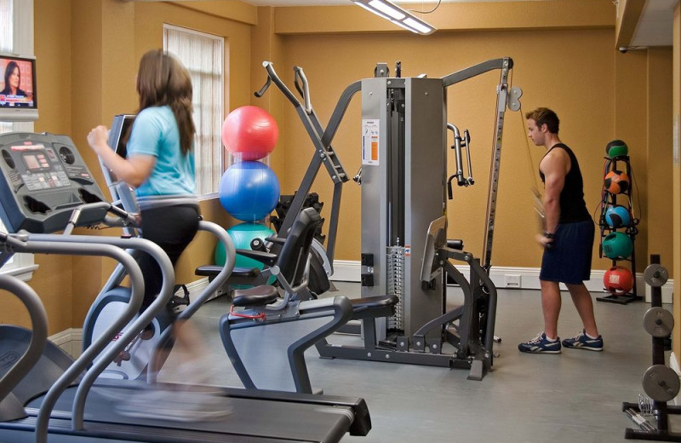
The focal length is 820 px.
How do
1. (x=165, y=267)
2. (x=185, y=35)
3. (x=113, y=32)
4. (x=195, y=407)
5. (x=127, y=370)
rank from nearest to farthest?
(x=165, y=267)
(x=195, y=407)
(x=127, y=370)
(x=113, y=32)
(x=185, y=35)

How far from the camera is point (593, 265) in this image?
308 inches

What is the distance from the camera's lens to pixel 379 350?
17.0 ft

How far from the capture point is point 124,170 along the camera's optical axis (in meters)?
2.99

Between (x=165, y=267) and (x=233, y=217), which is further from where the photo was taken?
(x=233, y=217)

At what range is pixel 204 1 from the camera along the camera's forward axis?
6.98 m

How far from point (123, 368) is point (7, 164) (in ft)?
6.43

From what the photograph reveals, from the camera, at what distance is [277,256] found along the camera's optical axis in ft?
15.9

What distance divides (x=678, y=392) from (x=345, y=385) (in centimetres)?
179

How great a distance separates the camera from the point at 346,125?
8.34 metres

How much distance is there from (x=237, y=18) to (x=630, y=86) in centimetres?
371

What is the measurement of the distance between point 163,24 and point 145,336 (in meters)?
3.19

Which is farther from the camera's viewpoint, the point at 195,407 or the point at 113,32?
the point at 113,32

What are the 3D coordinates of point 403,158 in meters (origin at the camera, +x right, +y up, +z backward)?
(0.41, 0.41, -5.26)

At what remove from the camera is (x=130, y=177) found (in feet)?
9.89

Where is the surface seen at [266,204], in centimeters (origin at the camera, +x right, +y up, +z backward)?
(-62, 14, -693)

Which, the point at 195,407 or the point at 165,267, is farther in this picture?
the point at 195,407

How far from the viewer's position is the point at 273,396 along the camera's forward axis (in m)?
3.65

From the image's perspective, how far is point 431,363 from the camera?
5.07 meters

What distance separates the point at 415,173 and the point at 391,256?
22.2 inches

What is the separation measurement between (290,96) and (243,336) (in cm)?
176

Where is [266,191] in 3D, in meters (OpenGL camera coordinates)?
(-0.62, 0.25, -6.86)

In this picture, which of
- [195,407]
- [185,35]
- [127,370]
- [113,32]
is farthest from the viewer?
[185,35]
